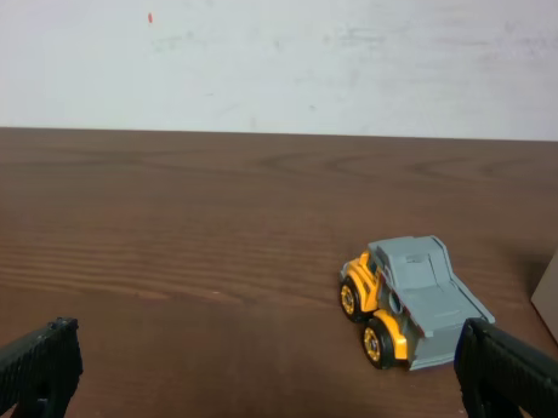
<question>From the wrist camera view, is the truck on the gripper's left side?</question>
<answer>no</answer>
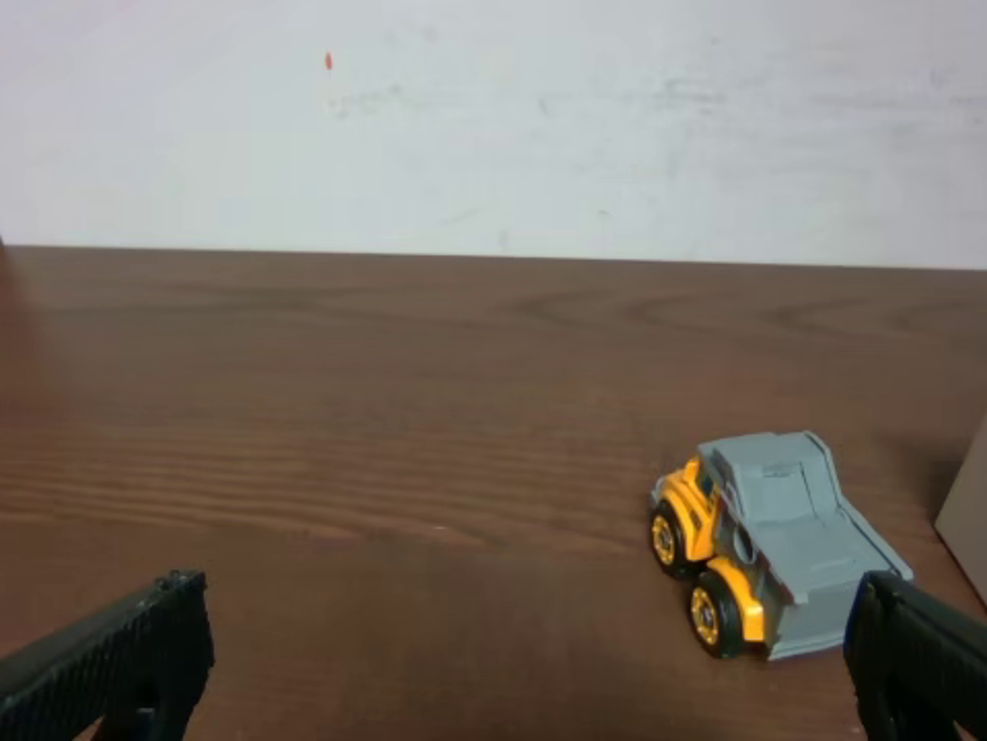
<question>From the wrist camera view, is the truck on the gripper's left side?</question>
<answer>no</answer>
